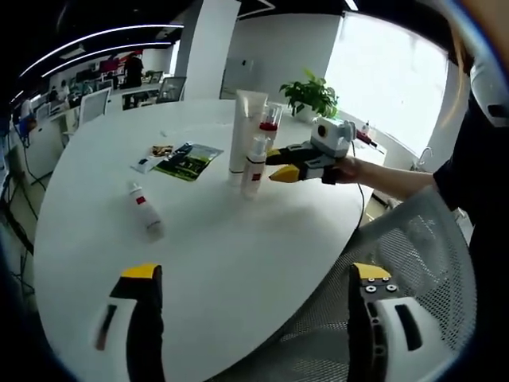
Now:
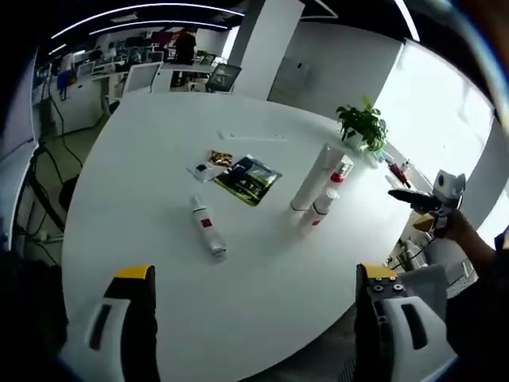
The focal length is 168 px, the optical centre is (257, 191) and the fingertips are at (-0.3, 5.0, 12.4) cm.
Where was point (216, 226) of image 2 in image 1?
[153, 205]
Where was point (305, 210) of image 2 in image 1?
[243, 169]
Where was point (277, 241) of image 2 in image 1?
[219, 207]
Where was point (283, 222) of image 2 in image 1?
[225, 189]
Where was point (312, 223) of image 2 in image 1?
[252, 177]
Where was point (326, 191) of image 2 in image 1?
[254, 137]
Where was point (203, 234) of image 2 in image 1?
[140, 215]
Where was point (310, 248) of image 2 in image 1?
[257, 207]
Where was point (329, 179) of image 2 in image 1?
[257, 128]
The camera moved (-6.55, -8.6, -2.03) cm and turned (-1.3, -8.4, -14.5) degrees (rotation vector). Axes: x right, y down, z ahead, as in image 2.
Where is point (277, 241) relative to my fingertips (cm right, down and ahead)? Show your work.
In image 1: (219, 207)
Lens distortion: small
With the camera's turn undone = (219, 207) rotated by (1.3, 8.4, 14.5) degrees = (242, 196)
Shift in y = 196 - 241 = -45 px
Pixels from centre = 196 - 191 = 5 px
Depth = (focal length * move down - pixels from centre * move ahead) / shift = (168 * (-8.6) - 5 * (-2.03)) / (-45) = (-1444.8 - (-10.15)) / (-45) = -1434.65 / (-45) = 31.9 cm
Right of the camera ~ 3.8 cm
Down from the camera ~ 9.9 cm
From the fingertips = (right, down, depth) - fingertips = (3.8, 9.9, 31.9) - (-0.3, 5.0, 12.4) = (4.1, 4.9, 19.5) cm
Between the fingers? no
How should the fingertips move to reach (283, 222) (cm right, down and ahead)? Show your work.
In image 1: (225, 189)
Lens distortion: small
With the camera's turn undone = (225, 189) rotated by (1.3, 8.4, 14.5) degrees = (252, 181)
Shift in y = 181 - 222 = -41 px
Pixels from centre = 181 - 191 = -10 px
Depth = (focal length * move down - pixels from centre * move ahead) / shift = (168 * (-8.6) - (-10) * (-2.03)) / (-41) = (-1444.8 - 20.3) / (-41) = -1465.1 / (-41) = 35.7 cm
Right of the camera ~ 5.6 cm
Down from the camera ~ 6.8 cm
From the fingertips = (right, down, depth) - fingertips = (5.6, 6.8, 35.7) - (-0.3, 5.0, 12.4) = (5.9, 1.8, 23.3) cm
Between the fingers? no
